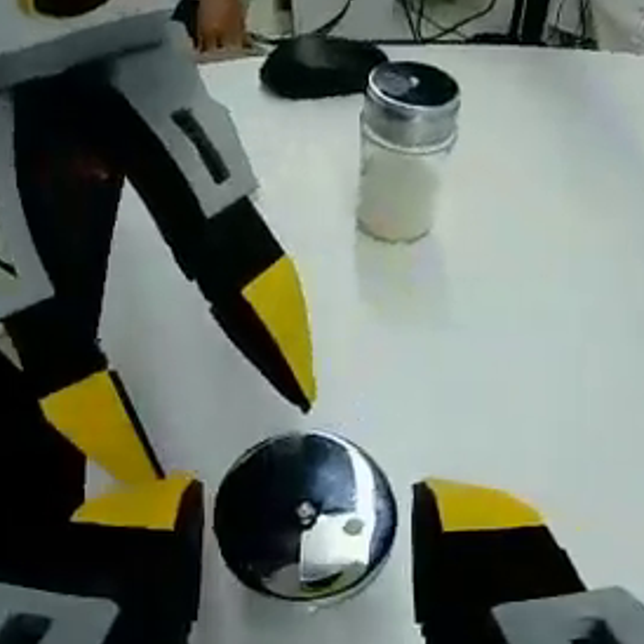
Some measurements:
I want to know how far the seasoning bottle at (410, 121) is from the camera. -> 20.6 centimetres
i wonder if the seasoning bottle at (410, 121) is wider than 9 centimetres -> nope
